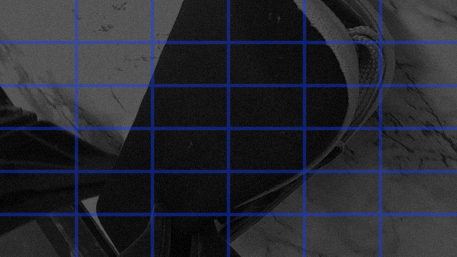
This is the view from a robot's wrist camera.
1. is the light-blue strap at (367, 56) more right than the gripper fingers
yes
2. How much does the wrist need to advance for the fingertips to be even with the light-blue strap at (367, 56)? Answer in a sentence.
The light-blue strap at (367, 56) is 0.9 centimeters ahead.
